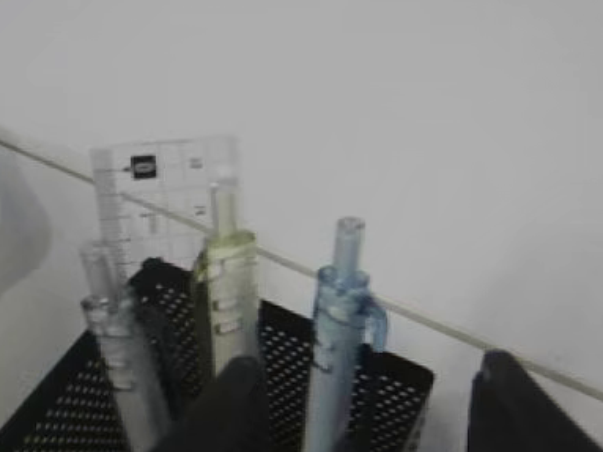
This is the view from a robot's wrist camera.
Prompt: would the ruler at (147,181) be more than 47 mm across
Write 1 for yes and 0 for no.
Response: 0

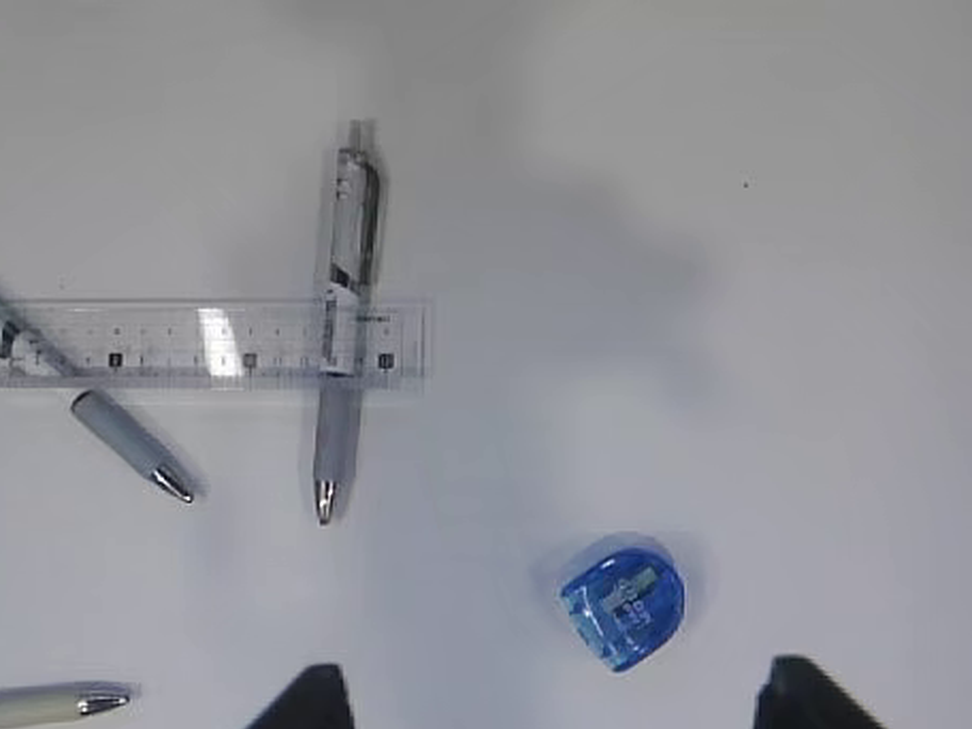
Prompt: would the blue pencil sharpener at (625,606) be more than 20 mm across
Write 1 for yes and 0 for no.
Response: 1

